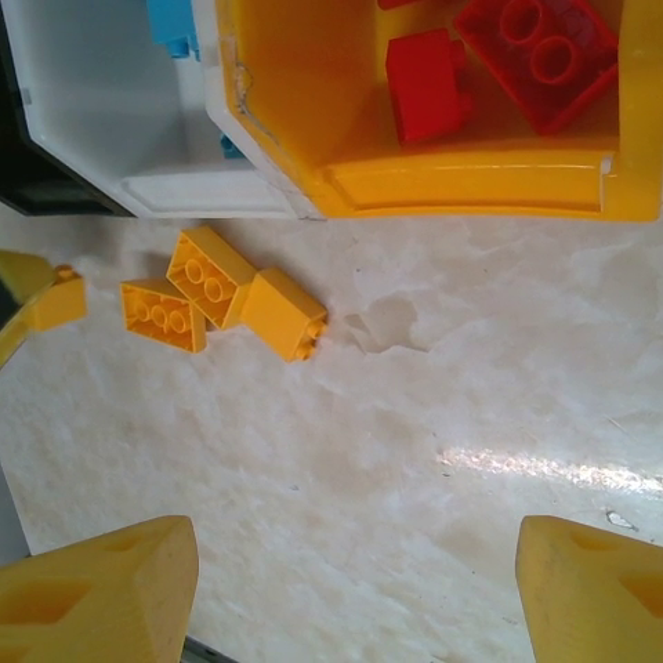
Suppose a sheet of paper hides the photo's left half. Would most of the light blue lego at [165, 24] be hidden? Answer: Yes
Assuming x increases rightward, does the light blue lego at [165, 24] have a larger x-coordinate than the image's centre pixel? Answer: No
